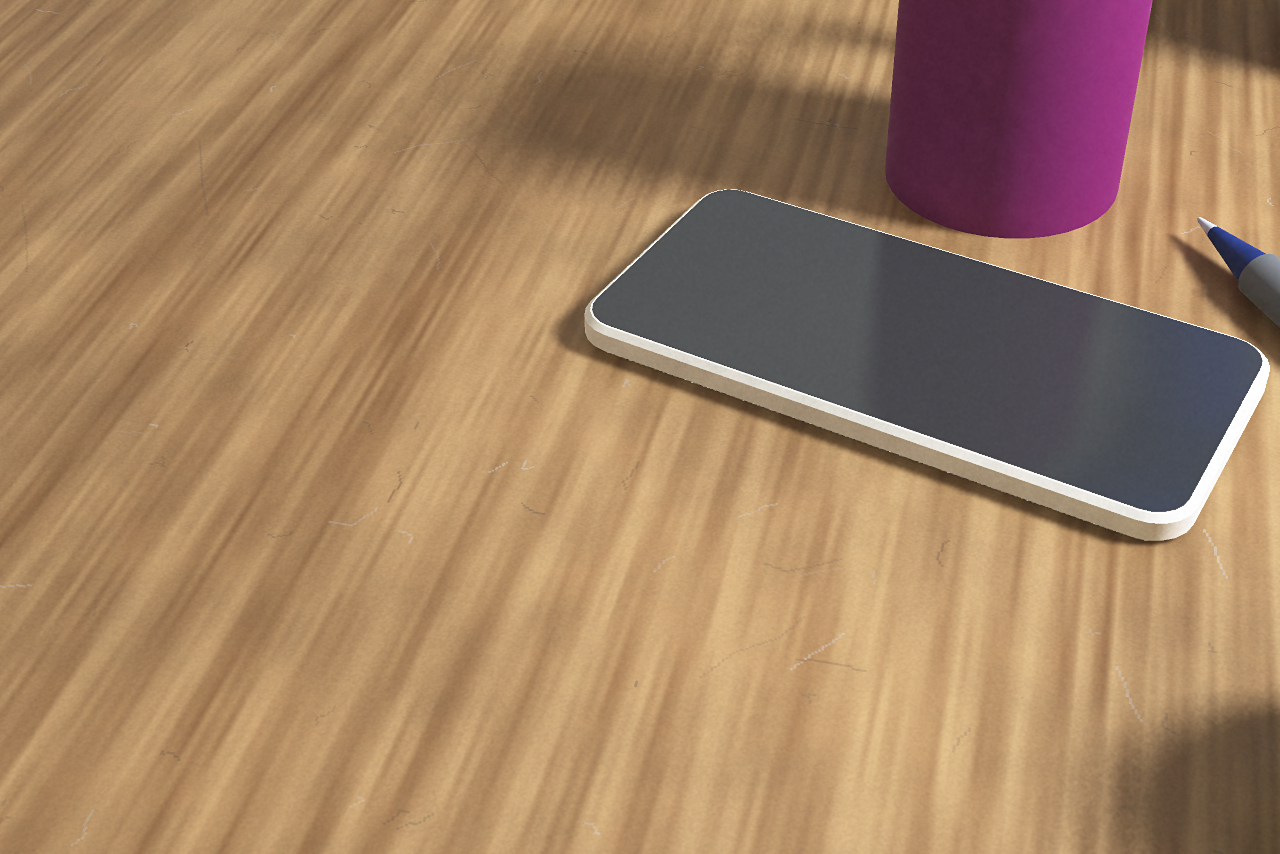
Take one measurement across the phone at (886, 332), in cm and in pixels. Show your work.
Actual span ≈ 15.5 cm
Opposite edges: (647, 248), (1230, 453)
Span in the image = √((1230 − 647)² + (453 − 248)²) = 618 px
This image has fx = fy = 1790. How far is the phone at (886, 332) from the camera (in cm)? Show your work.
Depth = focal length × actual span ÷ span in the image = 1790 × 15.5 ÷ 618 = 44.9 cm
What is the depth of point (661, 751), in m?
0.345
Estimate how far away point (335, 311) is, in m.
0.460
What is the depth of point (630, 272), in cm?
45.7
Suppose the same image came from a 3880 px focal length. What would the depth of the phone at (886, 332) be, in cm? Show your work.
Depth = focal length × actual span ÷ span in the image = 3880 × 15.5 ÷ 618 = 97.3 cm
